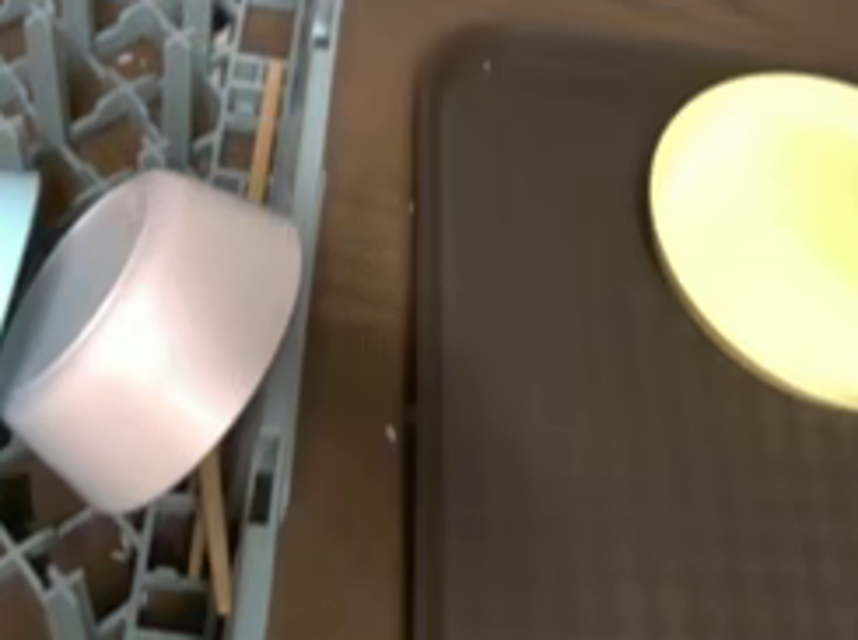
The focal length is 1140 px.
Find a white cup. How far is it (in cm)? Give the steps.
Location: (159, 299)
Endpoints: (52, 470), (239, 199)
Span in the image = sqrt((239 - 52)**2 + (470 - 199)**2) = 329 px
Real span ~ 10.3 cm
Depth = focal length * real span / span in the image = 1140 * 10.3 / 329 = 35.7 cm
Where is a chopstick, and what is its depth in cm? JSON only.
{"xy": [222, 596], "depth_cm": 32.9}
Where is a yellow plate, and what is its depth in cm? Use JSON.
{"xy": [838, 239], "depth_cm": 54.5}
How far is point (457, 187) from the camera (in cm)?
53.1
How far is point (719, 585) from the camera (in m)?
0.45
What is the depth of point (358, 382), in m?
0.47
